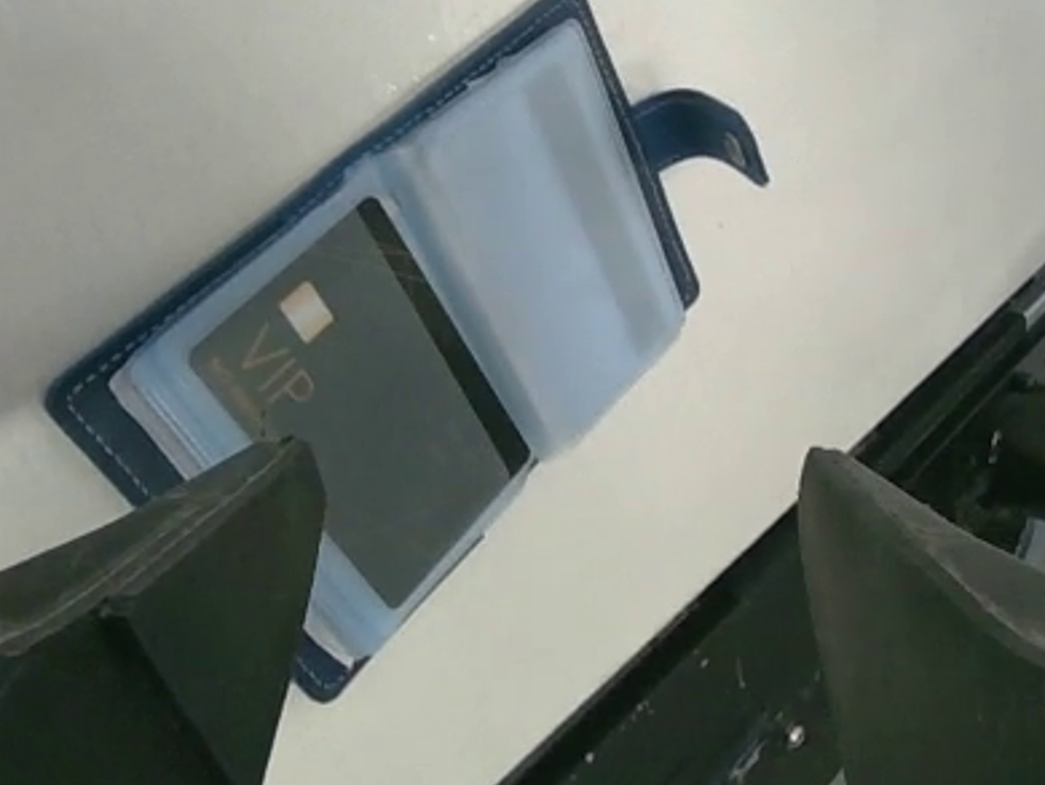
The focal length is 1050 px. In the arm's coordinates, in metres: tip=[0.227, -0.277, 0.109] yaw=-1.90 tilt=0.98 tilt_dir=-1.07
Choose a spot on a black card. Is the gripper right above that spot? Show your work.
Black card: pixel (346, 360)
Where the gripper would land: (246, 348)
Offset right in the picture ~ 0.023 m
Offset up in the picture ~ -0.007 m
Picture right, in the arm's axes = (cos(yaw), sin(yaw)) = (cos(-1.90), sin(-1.90)) = (-0.323, -0.946)
Picture up, in the arm's axes = (-sin(yaw), cos(yaw)) = (0.946, -0.323)
Move = offset right * picture right + offset up * picture up = 0.023 * (-0.323, -0.946) + (-0.007) * (0.946, -0.323) = (-0.014, -0.019) m
Goal = tip + move = (0.227, -0.277) + (-0.014, -0.019) = (0.213, -0.296) m
Distance to move = sqrt((-0.014)**2 + (-0.019)**2) = 0.024 m
Lined up (within 0.02 m)? 0.024 >= 0.02, so no
